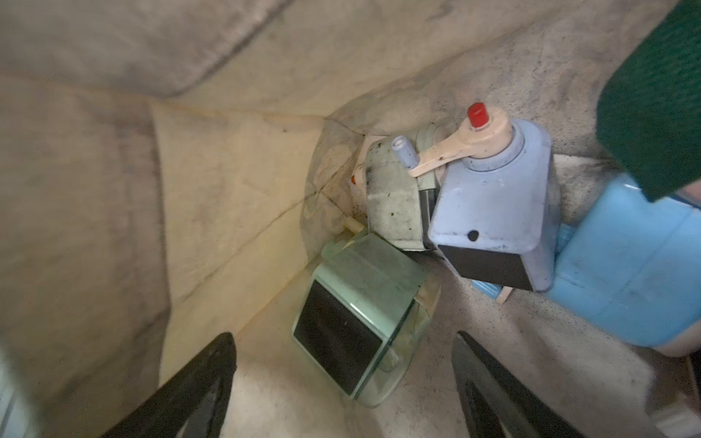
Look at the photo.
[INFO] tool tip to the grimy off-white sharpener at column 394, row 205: 4.4 in
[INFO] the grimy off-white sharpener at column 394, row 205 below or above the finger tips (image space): above
